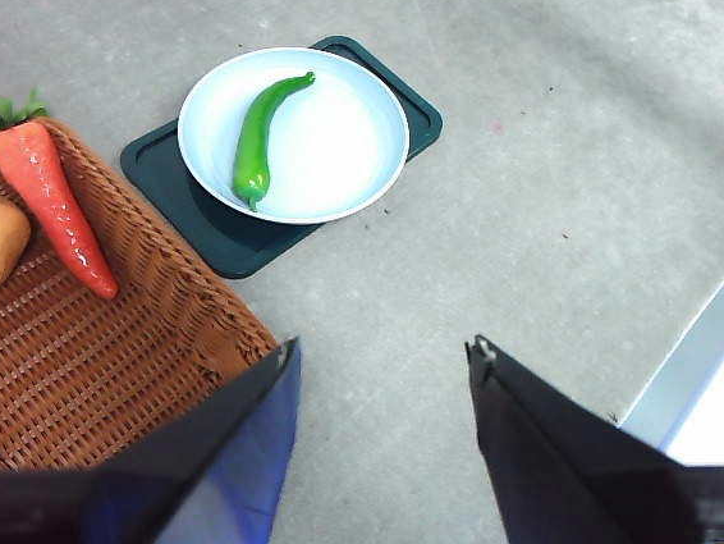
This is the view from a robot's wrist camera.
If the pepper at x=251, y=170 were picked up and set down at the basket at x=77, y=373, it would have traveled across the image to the left.
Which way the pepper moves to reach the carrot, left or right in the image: left.
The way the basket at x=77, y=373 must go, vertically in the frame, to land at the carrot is up.
